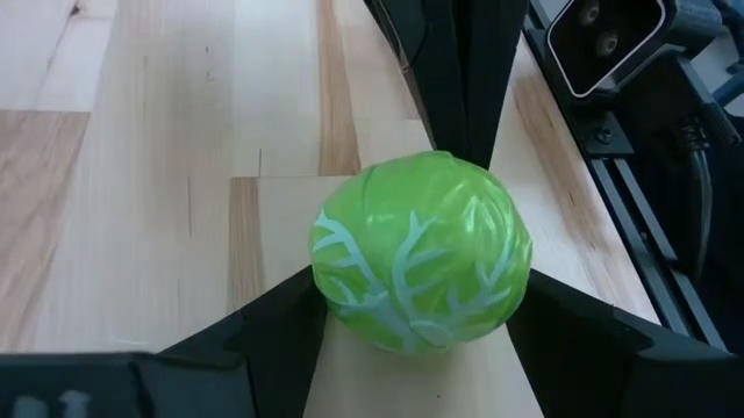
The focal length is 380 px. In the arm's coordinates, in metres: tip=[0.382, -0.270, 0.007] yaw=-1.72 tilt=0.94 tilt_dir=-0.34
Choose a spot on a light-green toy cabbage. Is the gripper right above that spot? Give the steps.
Light-green toy cabbage: pixel (421, 269)
Going straight down, the gripper lands at: (410, 278)
Offset right in the image ≈ -0.009 m (as if seen from straight overhead; perspective puts the point's pixel right of the landing spot)
Offset up in the image ≈ -0.013 m (as if seen from straight overhead; perspective puts the point's pixel above the landing spot)
Image right, in the arm's axes = (cos(yaw), sin(yaw)) = (cos(-1.72), sin(-1.72)) = (-0.149, -0.989)
Image up, in the arm's axes = (-sin(yaw), cos(yaw)) = (0.989, -0.149)
Move = offset right * image right + offset up * image up = -0.009 * (-0.149, -0.989) + (-0.013) * (0.989, -0.149) = (-0.012, 0.011) m
Goal = tip + move = (0.382, -0.270) + (-0.012, 0.011) = (0.370, -0.259) m
Length of the move = sqrt((-0.012)^2 + 0.011^2) = 0.016 m
Lined up (within 0.02 m)? 0.016 < 0.02, so yes
